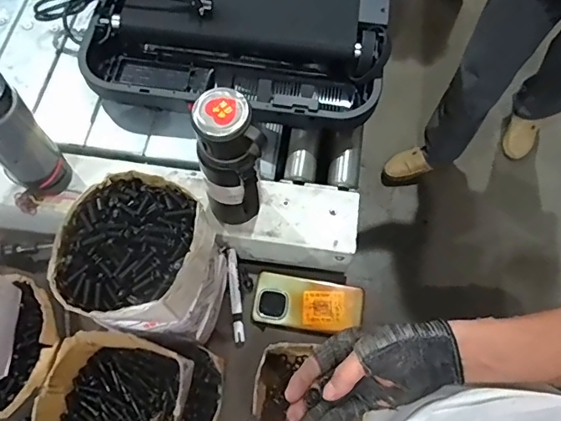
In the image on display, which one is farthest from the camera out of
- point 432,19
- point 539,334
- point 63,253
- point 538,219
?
point 432,19

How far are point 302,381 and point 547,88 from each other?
1351 mm

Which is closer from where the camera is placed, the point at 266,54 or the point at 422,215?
the point at 266,54

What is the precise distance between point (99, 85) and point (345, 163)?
0.404 meters

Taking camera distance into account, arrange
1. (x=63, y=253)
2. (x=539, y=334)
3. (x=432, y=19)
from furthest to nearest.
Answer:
(x=432, y=19) > (x=63, y=253) > (x=539, y=334)

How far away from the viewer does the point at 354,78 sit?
2.571 ft

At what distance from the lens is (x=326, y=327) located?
70.6 cm

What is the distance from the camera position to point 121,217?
0.510m

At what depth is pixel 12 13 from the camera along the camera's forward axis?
863 mm

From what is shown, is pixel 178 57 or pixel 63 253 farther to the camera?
pixel 178 57

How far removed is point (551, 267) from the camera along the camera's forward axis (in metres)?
1.460

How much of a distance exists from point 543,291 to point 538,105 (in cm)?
58.9

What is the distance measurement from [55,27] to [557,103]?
139.6cm

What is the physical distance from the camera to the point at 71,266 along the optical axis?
490 millimetres

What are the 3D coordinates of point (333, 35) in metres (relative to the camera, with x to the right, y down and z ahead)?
(0.102, -0.335, 0.908)

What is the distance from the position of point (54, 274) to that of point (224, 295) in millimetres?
287

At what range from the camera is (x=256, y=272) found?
74.0 centimetres

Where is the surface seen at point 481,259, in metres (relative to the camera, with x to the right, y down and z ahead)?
(0.660, 0.161, 1.559)

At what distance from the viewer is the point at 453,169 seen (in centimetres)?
158.1

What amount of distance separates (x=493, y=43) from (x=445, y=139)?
1.359 ft

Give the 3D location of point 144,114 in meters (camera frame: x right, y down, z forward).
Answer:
(-0.222, -0.158, 0.777)

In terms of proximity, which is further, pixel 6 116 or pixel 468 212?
pixel 468 212

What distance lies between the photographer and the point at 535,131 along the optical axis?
1622mm
